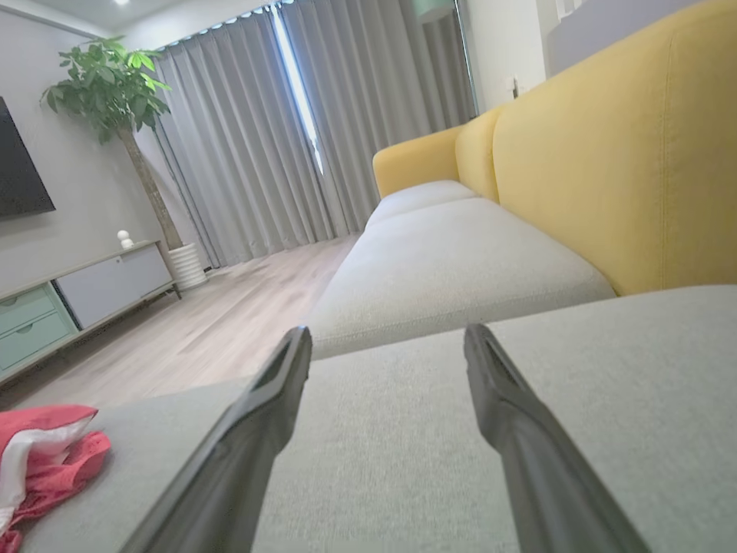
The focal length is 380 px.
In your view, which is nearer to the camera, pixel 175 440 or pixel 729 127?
pixel 175 440

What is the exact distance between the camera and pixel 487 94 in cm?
284.1

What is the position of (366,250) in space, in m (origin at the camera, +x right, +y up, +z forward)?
(-0.005, 0.073, 1.110)

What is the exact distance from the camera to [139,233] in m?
3.268

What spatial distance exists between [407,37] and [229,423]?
3860 mm

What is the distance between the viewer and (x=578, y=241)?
2.435 ft

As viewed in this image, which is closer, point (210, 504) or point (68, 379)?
point (210, 504)

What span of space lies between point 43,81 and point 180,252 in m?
1.472

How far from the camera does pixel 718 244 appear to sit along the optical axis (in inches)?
19.16

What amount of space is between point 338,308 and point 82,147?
323.6 centimetres

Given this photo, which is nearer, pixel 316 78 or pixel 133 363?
pixel 133 363

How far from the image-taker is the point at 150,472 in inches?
13.04

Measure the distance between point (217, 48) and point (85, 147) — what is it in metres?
1.424

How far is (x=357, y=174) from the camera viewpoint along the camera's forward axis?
3.690 metres

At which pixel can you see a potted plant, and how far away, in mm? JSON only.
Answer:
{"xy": [114, 100], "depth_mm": 2927}

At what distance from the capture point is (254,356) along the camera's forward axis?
60.29 inches

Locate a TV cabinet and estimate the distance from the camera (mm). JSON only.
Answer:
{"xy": [22, 315], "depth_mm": 1896}

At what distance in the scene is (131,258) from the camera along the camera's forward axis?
2654mm

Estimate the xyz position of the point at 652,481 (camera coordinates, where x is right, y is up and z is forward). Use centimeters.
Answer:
(16.3, -11.7, 19.8)
